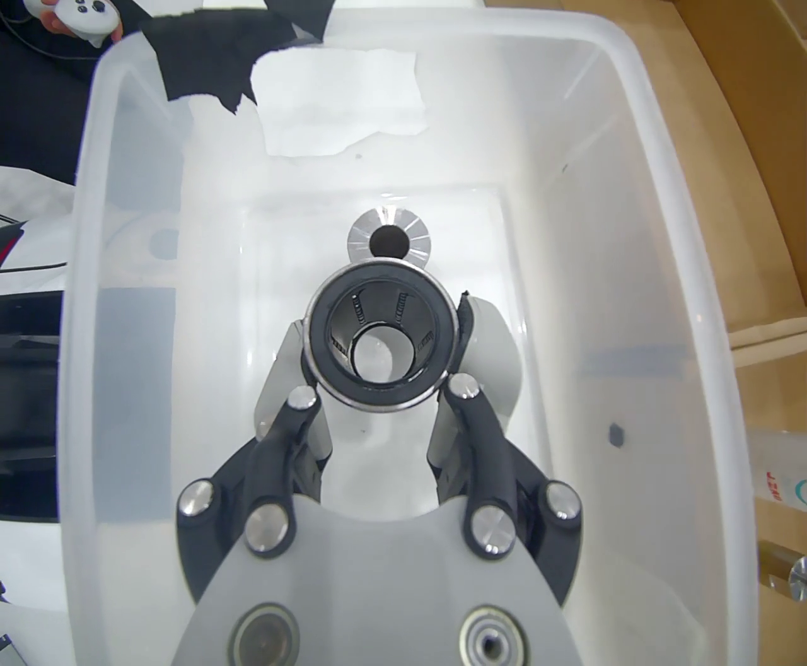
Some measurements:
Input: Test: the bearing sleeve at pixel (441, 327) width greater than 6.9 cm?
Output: nope
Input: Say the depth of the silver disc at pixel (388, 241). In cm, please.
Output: The camera is 13.6 cm from the silver disc at pixel (388, 241).
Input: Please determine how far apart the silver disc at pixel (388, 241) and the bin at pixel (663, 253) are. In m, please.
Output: Around 0.102 m.
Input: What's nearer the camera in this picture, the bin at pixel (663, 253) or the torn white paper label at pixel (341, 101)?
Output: The bin is nearer the lens.
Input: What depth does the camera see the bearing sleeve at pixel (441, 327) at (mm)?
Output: 104 mm or so.
